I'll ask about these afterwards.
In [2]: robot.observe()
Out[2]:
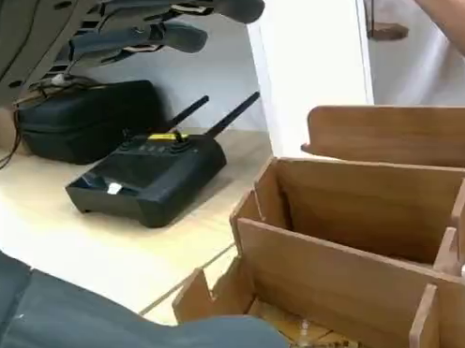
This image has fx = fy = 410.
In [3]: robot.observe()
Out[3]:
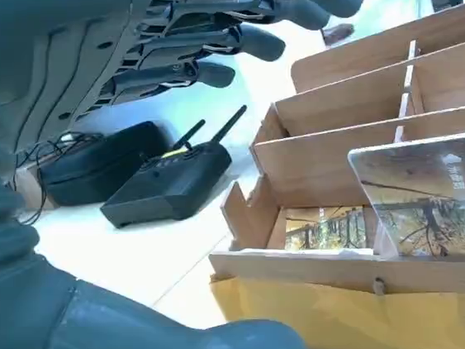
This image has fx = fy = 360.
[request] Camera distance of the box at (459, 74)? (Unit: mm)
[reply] 190
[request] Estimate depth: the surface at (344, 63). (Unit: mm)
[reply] 250
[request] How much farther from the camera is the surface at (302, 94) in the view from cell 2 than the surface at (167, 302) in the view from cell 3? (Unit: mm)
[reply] 118
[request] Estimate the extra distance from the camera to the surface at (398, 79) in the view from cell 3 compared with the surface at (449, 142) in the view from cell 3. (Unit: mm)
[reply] 123
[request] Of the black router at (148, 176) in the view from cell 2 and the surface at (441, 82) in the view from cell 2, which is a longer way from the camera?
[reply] surface at (441, 82) in the view from cell 2
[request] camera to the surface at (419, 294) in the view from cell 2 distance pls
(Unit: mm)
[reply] 149
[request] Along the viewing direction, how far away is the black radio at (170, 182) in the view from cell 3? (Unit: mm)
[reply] 487
